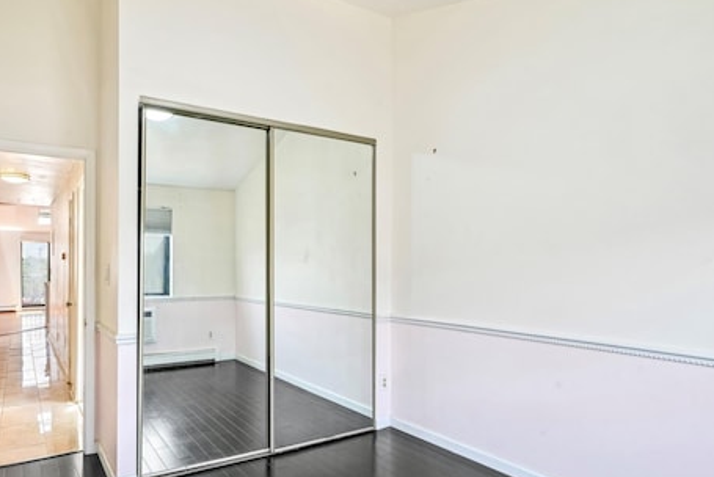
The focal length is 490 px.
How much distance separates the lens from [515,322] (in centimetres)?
309

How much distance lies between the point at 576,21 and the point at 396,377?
266 centimetres

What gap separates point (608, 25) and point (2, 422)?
5030mm

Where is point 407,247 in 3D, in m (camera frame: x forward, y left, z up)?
(3.83, -0.38, -0.08)

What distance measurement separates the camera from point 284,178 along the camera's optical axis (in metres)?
3.51

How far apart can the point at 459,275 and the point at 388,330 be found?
826mm

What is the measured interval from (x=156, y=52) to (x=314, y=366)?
250 centimetres

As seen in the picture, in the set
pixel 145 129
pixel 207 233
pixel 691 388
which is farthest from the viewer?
pixel 207 233

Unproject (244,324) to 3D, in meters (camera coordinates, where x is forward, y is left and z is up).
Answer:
(3.52, 0.85, -0.64)

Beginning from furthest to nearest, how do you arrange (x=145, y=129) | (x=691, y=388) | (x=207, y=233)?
(x=207, y=233) → (x=145, y=129) → (x=691, y=388)

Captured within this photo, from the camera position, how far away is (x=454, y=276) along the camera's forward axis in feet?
11.4

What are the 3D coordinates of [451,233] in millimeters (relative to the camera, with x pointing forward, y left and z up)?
(3494, -645, 27)

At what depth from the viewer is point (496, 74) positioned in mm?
3293

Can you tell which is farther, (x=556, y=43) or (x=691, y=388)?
(x=556, y=43)

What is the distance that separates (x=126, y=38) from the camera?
282 cm

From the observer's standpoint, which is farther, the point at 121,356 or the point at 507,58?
the point at 507,58

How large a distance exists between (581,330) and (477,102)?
5.22 ft

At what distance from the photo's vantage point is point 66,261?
18.0ft

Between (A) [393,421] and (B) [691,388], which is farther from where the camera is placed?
(A) [393,421]

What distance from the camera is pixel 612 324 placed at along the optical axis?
267cm

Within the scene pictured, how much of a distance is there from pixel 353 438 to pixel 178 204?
2163mm

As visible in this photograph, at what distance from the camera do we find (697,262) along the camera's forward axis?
7.91 ft

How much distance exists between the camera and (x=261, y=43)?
11.0ft
